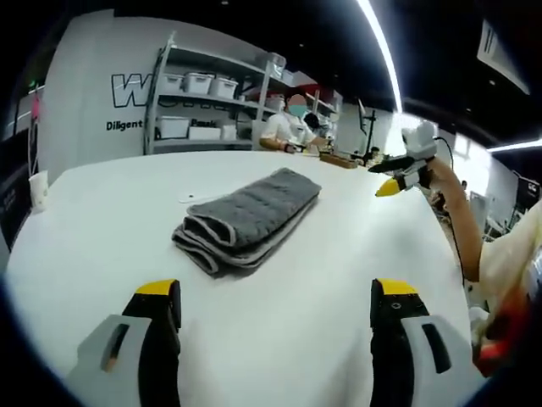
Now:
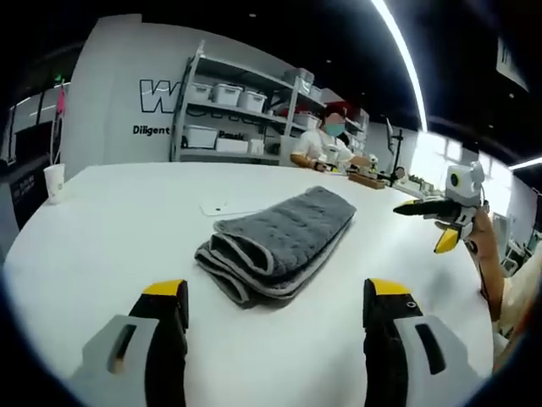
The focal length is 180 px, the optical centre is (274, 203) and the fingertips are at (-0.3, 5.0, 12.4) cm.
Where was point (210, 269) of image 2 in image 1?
[185, 247]
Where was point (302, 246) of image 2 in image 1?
[264, 221]
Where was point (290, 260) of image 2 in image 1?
[251, 233]
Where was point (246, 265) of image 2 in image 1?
[214, 240]
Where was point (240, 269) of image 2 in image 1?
[210, 244]
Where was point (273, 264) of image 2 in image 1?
[235, 236]
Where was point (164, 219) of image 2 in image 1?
[144, 210]
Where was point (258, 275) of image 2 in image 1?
[224, 248]
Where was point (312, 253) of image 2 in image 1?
[274, 227]
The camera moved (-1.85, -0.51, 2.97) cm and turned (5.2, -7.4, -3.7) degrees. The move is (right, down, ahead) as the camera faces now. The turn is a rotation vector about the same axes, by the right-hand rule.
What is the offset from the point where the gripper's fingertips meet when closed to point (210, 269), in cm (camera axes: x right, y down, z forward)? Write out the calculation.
Match in image 1: (185, 247)
Lens distortion: too large to triangulate
Depth by eye: about 18.2 cm
Right of the camera: about -7.1 cm
Down from the camera: about 7.3 cm
From the fingertips = (right, down, depth) - fingertips = (-7.1, 7.3, 18.2) - (-0.3, 5.0, 12.4) = (-6.8, 2.3, 5.8) cm
If I closed now, would that point be between the fingertips? no
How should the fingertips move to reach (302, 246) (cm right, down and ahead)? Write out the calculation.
Match in image 1: (264, 221)
Lens distortion: too large to triangulate
Depth by eye: about 20.8 cm
Right of the camera: about 3.4 cm
Down from the camera: about 5.1 cm
From the fingertips = (right, down, depth) - fingertips = (3.4, 5.1, 20.8) - (-0.3, 5.0, 12.4) = (3.7, 0.1, 8.4) cm
If I closed now, would that point be between the fingertips? no
